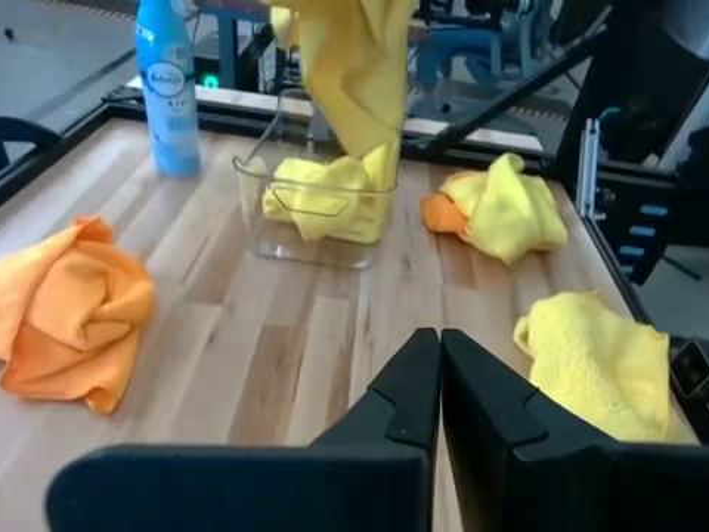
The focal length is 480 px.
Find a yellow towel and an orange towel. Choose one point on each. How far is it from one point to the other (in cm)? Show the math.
Yellow towel: pixel (502, 198), depth ≈ 61.8 cm
Orange towel: pixel (59, 315), depth ≈ 37.0 cm
Offset in the image plane ≈ 41.9 cm
Depth offset = 61.8 - 37.0 = 24.8 cm
Straight-line distance = sqrt(offset in the image plane^2 + depth offset^2) = sqrt(41.9^2 + 24.8^2) = 48.7 cm
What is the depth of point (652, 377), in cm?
38.6
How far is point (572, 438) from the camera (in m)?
0.061
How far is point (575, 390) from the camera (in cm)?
37.8
